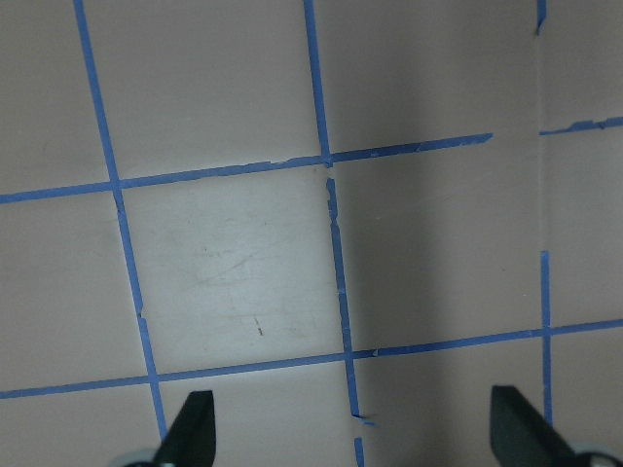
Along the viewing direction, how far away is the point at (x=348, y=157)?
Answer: 0.515 metres
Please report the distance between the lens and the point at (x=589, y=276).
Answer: 0.544 metres
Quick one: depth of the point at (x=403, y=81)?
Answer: 0.502 metres
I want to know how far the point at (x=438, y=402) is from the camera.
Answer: 0.568 metres
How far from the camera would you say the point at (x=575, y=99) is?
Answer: 0.509 metres
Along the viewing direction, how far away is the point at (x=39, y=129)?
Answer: 0.504 metres
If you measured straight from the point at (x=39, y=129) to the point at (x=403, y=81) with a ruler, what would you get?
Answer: 0.410 metres
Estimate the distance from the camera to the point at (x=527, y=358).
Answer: 0.560 metres
